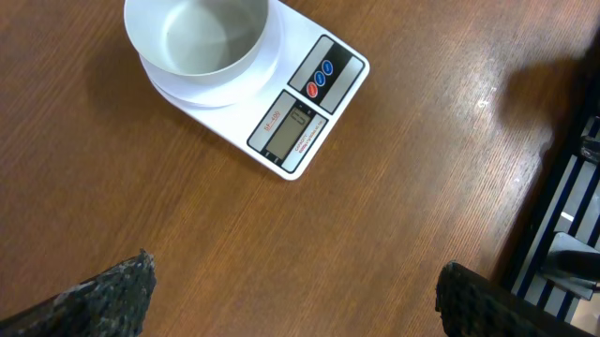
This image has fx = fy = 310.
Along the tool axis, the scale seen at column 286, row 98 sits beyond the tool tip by 9.3 in.
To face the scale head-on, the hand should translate 0.6 in left and 0.0 in up.
